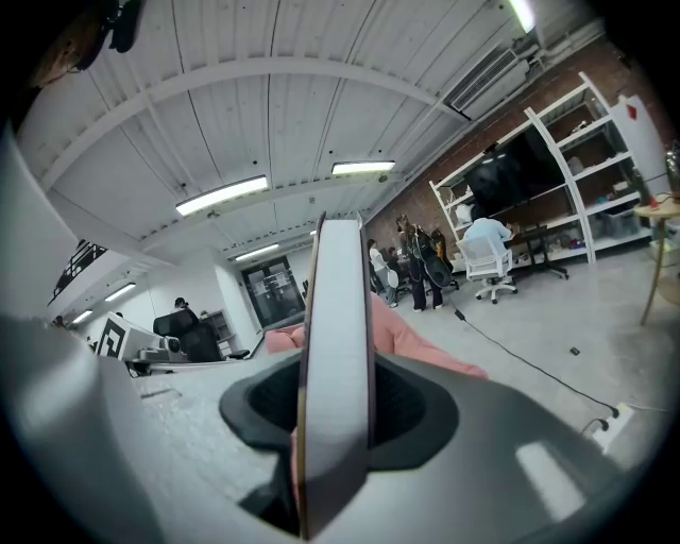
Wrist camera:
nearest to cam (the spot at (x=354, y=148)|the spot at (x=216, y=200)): the spot at (x=216, y=200)
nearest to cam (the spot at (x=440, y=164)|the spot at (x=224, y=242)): the spot at (x=440, y=164)
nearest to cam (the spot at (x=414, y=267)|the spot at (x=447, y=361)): the spot at (x=447, y=361)
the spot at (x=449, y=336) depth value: 1.54 m
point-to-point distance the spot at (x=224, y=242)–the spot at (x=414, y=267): 4.45 m
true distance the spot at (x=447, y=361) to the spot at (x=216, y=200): 2.66 m
